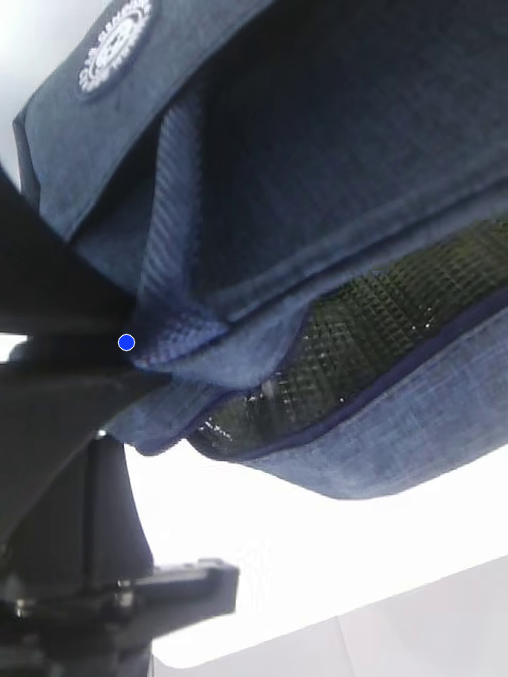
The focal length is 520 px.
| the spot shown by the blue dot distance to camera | 9 cm |
